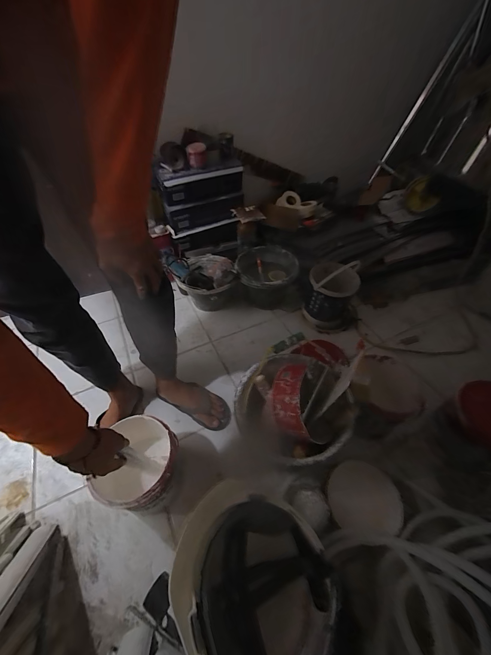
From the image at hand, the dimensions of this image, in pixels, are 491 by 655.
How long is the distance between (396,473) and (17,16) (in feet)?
3.695

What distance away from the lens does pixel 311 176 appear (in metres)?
1.329

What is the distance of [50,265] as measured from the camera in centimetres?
50.9

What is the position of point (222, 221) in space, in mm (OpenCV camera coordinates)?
(-103, -467, 1141)

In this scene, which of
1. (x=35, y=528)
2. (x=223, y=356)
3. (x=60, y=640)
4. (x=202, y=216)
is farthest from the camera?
(x=202, y=216)

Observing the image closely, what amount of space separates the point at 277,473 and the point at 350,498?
0.182 meters

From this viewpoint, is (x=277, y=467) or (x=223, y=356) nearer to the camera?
(x=277, y=467)

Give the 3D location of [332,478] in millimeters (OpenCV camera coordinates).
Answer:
(221, 384, 664)

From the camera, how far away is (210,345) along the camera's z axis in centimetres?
100.6

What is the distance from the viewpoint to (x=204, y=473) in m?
0.714

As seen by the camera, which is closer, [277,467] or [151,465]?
[151,465]

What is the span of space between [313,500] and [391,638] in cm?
24.2

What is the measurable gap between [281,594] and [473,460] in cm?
57.1

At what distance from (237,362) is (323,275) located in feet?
1.639

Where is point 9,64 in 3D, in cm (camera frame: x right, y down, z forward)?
(-31.0, -34.6, 34.3)

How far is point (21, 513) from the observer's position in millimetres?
650

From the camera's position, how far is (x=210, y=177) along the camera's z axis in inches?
41.50

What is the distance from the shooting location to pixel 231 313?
43.72 inches

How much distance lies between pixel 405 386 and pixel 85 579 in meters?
0.919

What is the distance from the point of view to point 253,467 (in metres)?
0.707

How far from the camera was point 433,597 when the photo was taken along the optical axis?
0.441 meters

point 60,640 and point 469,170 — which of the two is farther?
point 469,170

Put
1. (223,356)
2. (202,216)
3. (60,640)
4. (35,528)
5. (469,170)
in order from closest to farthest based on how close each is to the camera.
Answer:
(60,640), (35,528), (223,356), (202,216), (469,170)
